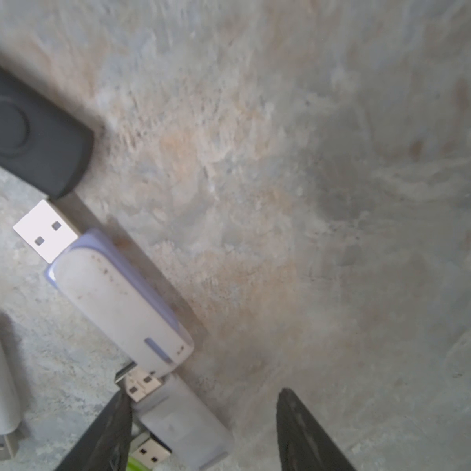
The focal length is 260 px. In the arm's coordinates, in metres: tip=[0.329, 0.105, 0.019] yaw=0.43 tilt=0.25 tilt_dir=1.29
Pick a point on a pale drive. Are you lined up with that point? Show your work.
Pale drive: pixel (188, 423)
Where the gripper would land: (201, 383)
Gap right in the picture ≈ -0.006 m
Gap up in the picture ≈ -0.013 m
Picture right, in the arm's axes = (cos(yaw), sin(yaw)) = (cos(0.43), sin(0.43)) = (0.909, 0.417)
Picture up, in the arm's axes = (-sin(yaw), cos(yaw)) = (-0.417, 0.909)
Move = gap right * picture right + gap up * picture up = -0.006 * (0.909, 0.417) + (-0.013) * (-0.417, 0.909) = (0.000, -0.014) m
Target = tip + move = (0.329, 0.105) + (0.000, -0.014) = (0.329, 0.091) m
Distance to move = sqrt(0.000^2 + (-0.014)^2) = 0.014 m
Lined up (within 0.02 m)? 0.014 < 0.02, so yes
